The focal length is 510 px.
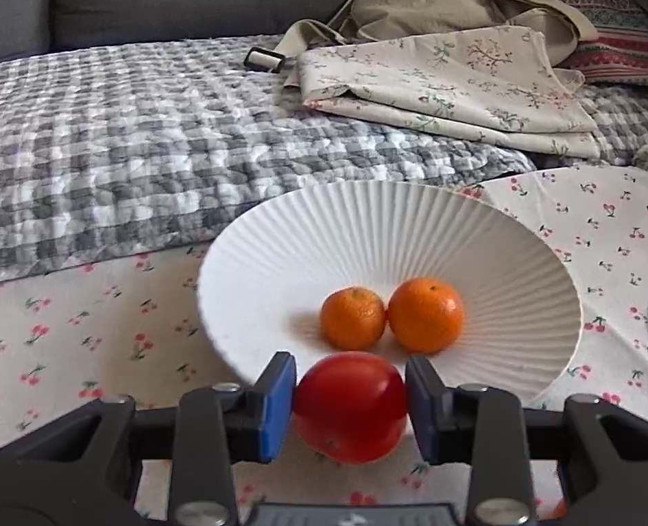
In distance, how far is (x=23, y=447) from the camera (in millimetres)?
72

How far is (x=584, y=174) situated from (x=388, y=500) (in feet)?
1.17

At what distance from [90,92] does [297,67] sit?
9.04 inches

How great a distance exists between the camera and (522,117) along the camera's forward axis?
18.20 inches

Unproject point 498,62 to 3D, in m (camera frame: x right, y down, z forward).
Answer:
(0.204, -0.237, 0.546)

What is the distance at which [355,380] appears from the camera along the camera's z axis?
138 millimetres

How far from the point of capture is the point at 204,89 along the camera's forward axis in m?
0.48

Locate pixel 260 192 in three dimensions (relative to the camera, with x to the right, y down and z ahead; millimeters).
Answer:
(-47, -52, 373)

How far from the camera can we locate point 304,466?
224 mm

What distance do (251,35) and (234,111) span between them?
0.40 metres

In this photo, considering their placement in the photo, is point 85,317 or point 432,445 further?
point 85,317

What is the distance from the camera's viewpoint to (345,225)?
0.34m

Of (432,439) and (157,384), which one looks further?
(157,384)

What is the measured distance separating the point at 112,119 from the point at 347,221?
8.74 inches

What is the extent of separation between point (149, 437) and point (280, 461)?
14.7cm

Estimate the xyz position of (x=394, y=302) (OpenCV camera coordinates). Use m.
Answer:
(0.038, 0.021, 0.273)

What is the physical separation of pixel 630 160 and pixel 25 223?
58.8 cm

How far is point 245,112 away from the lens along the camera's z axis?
0.43m

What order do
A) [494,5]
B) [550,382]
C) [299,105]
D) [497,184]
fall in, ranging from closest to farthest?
[550,382] → [497,184] → [299,105] → [494,5]

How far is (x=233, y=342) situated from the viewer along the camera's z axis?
0.24m

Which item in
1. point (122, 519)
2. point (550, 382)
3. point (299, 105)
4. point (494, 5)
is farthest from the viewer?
point (494, 5)

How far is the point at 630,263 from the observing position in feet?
1.14

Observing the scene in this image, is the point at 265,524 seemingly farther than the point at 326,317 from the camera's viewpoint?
No
